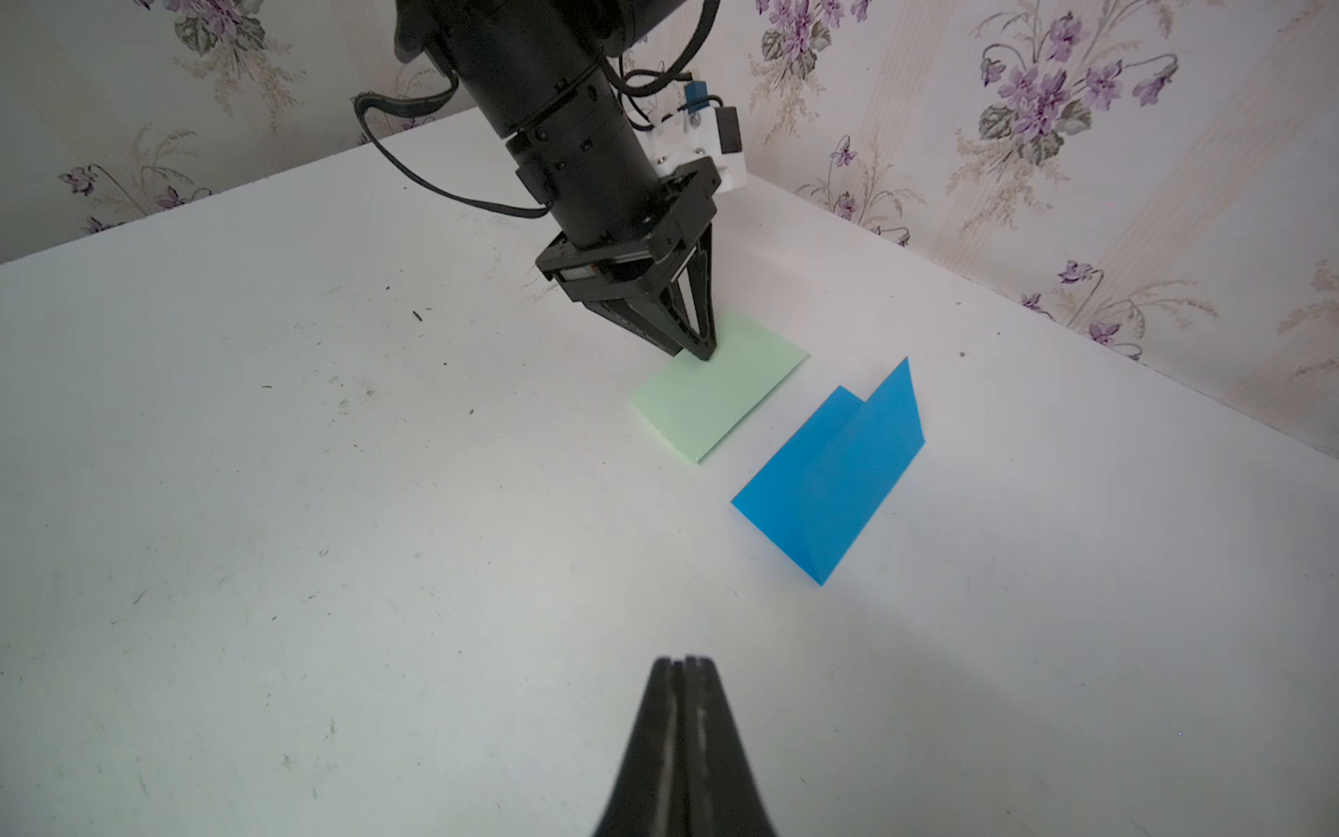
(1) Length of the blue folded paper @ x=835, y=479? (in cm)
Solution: 12
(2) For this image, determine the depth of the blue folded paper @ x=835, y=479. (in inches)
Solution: 10
